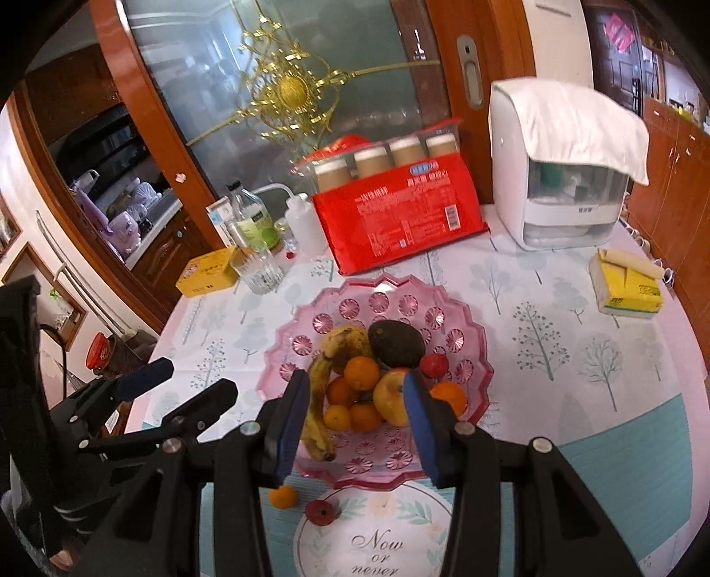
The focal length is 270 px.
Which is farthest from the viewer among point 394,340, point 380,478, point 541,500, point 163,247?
point 163,247

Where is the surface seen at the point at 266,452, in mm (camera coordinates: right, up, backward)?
(-27, -45, -70)

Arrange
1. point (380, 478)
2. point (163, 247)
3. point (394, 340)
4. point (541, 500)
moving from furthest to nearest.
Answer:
point (163, 247) → point (394, 340) → point (380, 478) → point (541, 500)

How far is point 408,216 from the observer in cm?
42.3

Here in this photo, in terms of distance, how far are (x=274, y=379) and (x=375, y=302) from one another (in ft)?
0.570

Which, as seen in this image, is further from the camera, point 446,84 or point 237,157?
point 237,157

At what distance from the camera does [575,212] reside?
31.2 centimetres

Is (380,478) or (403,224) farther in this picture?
(403,224)

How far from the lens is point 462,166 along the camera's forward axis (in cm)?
39.2

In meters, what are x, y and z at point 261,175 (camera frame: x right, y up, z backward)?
(-0.229, 0.315, -0.573)

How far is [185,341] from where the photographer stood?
51.2 cm

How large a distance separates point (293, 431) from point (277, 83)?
0.593m

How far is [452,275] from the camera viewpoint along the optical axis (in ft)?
1.418

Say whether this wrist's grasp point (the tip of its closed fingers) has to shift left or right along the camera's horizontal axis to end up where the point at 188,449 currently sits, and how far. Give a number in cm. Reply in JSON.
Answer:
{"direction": "left", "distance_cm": 5.6}

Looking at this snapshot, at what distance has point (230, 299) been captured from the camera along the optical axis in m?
0.554

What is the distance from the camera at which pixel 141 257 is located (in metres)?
1.080

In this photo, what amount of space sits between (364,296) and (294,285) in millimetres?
190

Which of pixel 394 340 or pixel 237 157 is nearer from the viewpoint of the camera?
pixel 394 340

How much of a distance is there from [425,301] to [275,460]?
0.308 meters

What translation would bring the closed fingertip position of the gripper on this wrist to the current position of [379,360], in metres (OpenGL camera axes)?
(0.028, -0.032, -0.203)

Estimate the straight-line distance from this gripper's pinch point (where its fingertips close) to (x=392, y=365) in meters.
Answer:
0.189

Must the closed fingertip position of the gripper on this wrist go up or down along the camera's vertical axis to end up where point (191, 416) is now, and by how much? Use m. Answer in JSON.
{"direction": "down", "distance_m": 0.020}

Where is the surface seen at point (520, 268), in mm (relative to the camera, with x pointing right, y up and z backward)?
(279, 62, -398)

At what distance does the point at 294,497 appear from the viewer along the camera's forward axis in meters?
0.259

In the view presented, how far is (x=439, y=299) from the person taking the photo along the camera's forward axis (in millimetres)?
333

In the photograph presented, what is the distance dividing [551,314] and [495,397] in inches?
6.33

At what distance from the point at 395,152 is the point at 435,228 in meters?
0.148
